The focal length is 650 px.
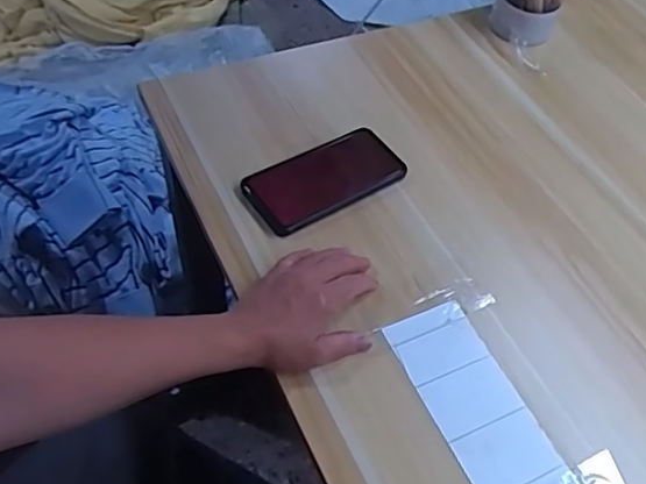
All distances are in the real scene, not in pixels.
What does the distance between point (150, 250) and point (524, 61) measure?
68.1cm

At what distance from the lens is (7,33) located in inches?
66.12

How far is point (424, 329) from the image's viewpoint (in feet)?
1.819

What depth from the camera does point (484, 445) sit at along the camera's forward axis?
491 mm

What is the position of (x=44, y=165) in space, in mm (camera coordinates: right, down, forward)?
(-458, -126, 1091)

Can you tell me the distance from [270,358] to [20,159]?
77.4cm

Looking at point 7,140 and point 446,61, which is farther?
point 7,140

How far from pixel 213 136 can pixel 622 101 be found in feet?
1.547

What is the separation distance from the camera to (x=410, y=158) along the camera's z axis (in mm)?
662

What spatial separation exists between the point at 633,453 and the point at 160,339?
36.5cm

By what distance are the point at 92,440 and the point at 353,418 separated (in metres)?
0.253

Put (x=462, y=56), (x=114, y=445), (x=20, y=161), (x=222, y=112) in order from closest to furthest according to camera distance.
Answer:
(x=114, y=445), (x=222, y=112), (x=462, y=56), (x=20, y=161)

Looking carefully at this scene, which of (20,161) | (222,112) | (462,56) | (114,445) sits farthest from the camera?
(20,161)

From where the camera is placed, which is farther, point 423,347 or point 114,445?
point 114,445

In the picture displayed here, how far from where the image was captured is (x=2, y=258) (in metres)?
1.062

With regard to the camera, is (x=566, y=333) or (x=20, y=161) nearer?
(x=566, y=333)

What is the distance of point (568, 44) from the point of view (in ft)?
2.557

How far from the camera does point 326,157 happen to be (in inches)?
25.82

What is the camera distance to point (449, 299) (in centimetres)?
57.2

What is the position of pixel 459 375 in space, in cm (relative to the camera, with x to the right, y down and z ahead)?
(11.2, 11.0, 52.9)

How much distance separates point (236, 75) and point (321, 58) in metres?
0.101

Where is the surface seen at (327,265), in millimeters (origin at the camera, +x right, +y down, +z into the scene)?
(4, 20, 547)

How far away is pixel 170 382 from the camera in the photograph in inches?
18.39
